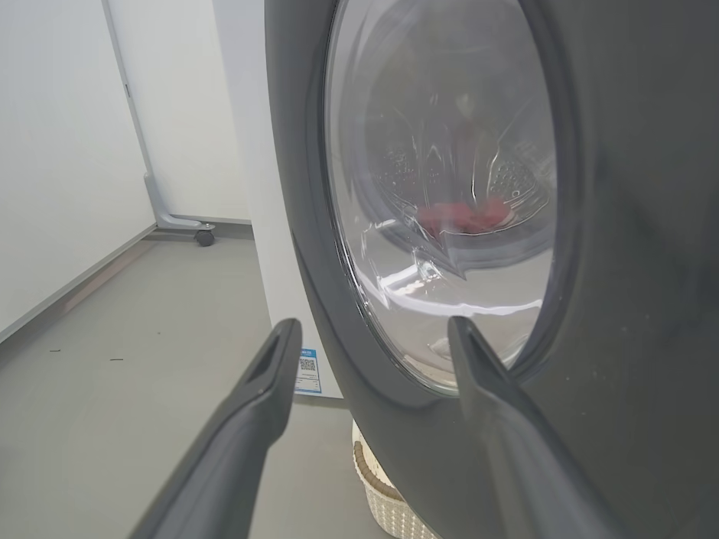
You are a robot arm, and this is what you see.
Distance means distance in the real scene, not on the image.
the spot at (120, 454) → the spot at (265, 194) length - 0.378 m.
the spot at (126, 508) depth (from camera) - 0.411 m.
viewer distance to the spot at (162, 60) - 0.931 m.
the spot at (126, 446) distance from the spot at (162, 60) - 0.895 m.
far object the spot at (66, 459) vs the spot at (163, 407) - The spot at (163, 407).
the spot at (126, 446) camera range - 0.472 m.
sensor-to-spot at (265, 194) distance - 0.449 m.
